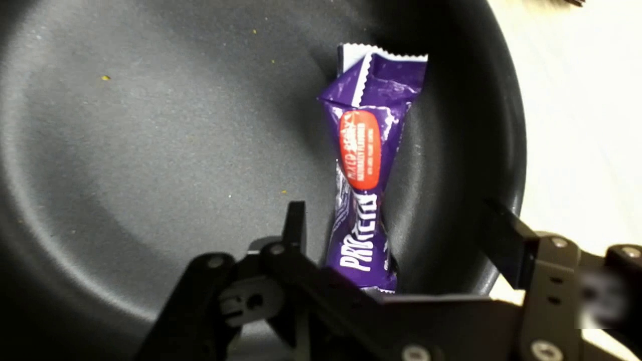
Operator: please estimate depth for the point at x=448, y=126
[centimeters] Tell me briefly.
Robot: In camera coordinates, the point at x=448, y=126 has a depth of 19.2 centimetres.
Operator: Judging from the image, how far is the point at x=448, y=126 from the point at x=163, y=27 in centimeters? Tell me briefly.
Robot: Measured point to point, the point at x=448, y=126 and the point at x=163, y=27 are 15.0 centimetres apart.
Operator: What's the distance from my viewpoint to the point at x=421, y=75 in centimeters? Tell me briefly.
Robot: The point at x=421, y=75 sits 16.3 centimetres from the camera.
